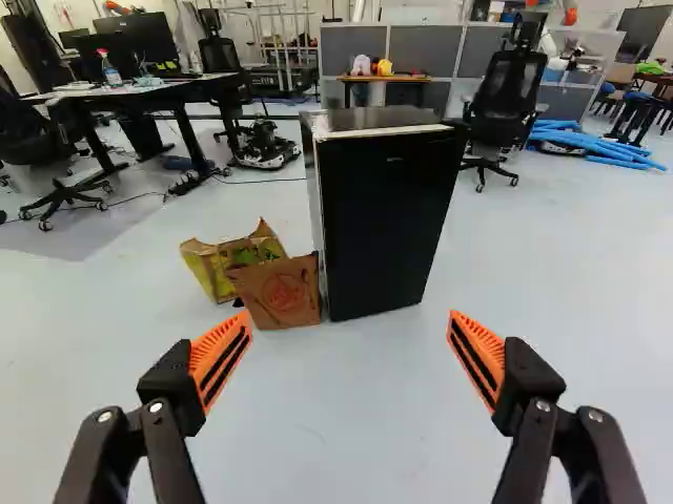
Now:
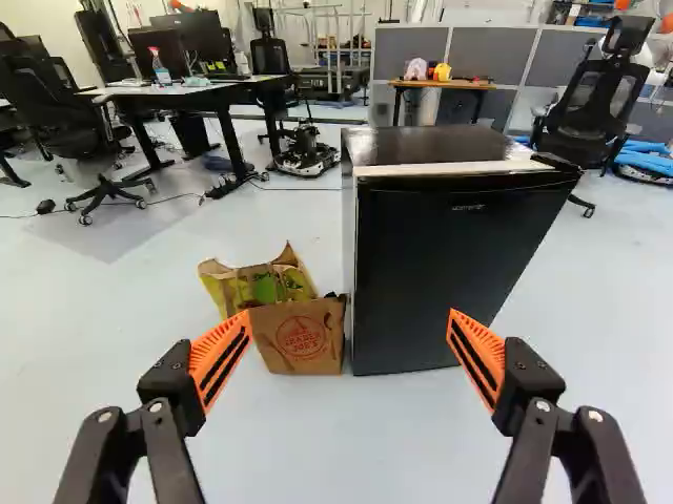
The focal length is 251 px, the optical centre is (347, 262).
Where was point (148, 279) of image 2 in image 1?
[125, 272]
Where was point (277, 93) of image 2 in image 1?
[230, 91]
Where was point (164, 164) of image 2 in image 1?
[118, 167]
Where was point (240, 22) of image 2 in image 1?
[180, 23]
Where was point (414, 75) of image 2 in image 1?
[360, 70]
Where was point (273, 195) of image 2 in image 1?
[238, 188]
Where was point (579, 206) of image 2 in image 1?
[506, 177]
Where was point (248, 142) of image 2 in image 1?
[205, 140]
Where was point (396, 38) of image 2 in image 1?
[340, 36]
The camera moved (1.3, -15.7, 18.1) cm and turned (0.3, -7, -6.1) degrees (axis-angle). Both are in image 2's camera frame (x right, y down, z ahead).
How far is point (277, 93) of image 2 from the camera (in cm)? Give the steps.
Same point in image 1: (230, 91)
Lens distortion: small
With the camera's turn undone = (230, 91) rotated by (-0.3, 7, 6.1) degrees = (283, 91)
Shift in x = 283 - 277 = 6 px, too small to triangulate
Depth by eye ≈ 233.8 cm
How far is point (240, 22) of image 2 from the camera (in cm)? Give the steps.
Same point in image 1: (180, 23)
Lens distortion: too large to triangulate
Depth by eye ≈ 618.6 cm
